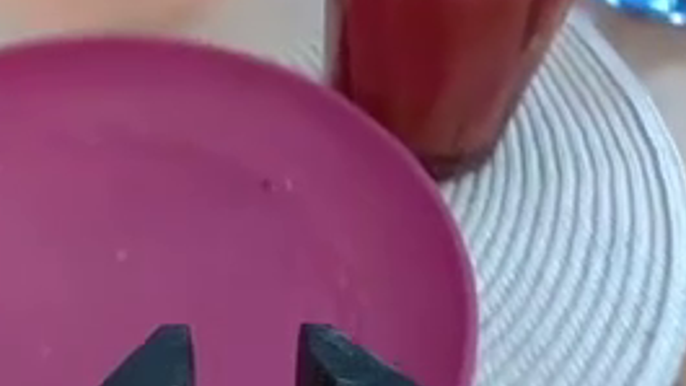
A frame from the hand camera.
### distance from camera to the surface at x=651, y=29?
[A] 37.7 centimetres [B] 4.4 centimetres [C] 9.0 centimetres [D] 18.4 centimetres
A

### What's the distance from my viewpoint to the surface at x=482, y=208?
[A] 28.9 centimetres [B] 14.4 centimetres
A

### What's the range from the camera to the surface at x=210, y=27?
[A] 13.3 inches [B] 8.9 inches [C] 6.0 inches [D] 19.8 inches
A

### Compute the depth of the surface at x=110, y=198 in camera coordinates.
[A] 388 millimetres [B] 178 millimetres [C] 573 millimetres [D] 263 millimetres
D

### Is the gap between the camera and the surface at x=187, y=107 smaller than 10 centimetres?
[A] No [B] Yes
A

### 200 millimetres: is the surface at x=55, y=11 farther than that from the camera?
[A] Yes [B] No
A

